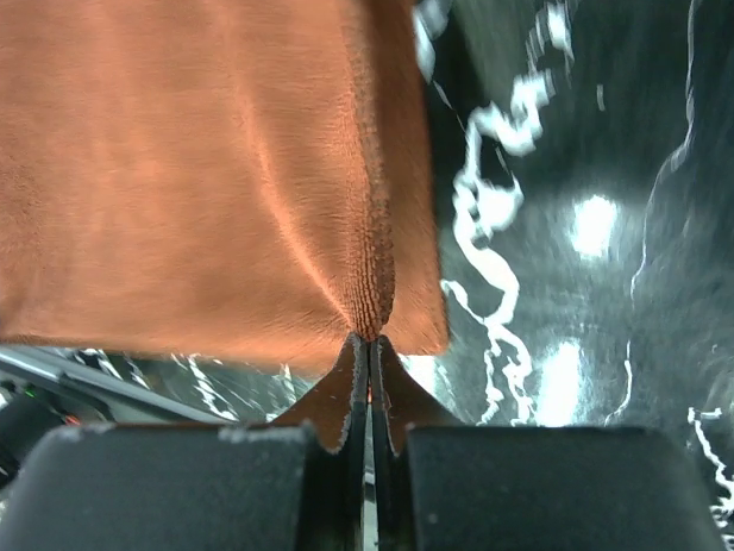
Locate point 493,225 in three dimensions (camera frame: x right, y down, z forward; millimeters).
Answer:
(47, -19, 175)

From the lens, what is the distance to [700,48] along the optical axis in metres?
0.12

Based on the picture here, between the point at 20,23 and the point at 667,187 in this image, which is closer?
the point at 667,187

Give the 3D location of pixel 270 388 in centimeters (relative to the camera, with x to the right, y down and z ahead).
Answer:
(-6.3, 7.4, 30.6)

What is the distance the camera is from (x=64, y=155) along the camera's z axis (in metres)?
0.25

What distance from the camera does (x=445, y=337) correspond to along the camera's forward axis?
21.5cm

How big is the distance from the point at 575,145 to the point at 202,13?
0.489 ft

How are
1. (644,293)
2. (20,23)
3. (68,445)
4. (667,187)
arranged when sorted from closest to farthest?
1. (68,445)
2. (667,187)
3. (644,293)
4. (20,23)

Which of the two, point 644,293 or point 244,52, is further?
point 244,52

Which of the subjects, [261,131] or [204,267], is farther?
[204,267]

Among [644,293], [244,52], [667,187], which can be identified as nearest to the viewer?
[667,187]

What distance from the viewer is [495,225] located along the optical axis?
6.87 inches

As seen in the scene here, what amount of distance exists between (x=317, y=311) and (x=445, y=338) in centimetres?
6.2

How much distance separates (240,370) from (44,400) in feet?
0.99

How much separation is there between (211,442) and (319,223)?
0.573 ft

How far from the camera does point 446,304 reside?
0.20 metres

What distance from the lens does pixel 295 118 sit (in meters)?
0.19

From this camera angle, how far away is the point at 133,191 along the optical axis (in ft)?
0.81

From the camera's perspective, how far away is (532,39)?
13.7 centimetres

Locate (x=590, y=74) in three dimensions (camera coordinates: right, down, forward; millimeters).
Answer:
(66, -59, 136)

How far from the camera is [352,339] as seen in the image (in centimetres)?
13.7

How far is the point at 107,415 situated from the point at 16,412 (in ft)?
0.30

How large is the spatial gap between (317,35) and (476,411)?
0.18 meters
